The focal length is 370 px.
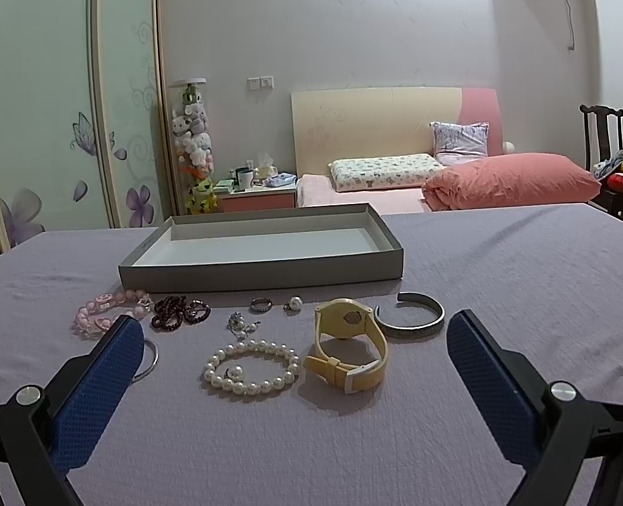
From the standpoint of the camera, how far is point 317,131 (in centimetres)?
226.7

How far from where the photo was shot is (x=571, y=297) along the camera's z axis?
311 mm

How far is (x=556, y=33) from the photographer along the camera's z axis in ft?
6.723

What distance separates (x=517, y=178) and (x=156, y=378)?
1.379 metres

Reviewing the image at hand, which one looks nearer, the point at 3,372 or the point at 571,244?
the point at 3,372

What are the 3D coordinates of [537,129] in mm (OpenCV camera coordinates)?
(1760, -897, 2319)

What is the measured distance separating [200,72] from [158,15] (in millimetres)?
557

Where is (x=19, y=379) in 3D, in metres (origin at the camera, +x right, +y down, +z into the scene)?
(-0.254, 0.123, 0.234)

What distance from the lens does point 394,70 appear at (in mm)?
2186

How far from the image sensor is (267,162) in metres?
2.239

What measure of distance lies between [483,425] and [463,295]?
0.173 meters

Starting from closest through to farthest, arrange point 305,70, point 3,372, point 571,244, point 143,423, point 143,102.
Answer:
point 143,423, point 3,372, point 571,244, point 143,102, point 305,70

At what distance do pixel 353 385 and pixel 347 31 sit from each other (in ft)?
7.925

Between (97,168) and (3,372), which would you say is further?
(97,168)

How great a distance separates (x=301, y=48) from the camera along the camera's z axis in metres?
2.126

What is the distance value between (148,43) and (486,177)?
213.0 cm

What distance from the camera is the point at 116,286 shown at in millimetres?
414

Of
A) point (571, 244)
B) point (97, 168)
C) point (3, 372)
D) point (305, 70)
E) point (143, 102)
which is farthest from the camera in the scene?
point (305, 70)

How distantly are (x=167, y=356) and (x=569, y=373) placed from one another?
325 millimetres

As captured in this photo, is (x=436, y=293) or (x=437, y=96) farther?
(x=437, y=96)

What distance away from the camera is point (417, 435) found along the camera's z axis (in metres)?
0.201

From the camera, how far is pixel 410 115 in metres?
2.233

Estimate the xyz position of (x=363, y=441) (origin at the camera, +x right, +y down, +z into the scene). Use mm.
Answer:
(32, 116, 202)
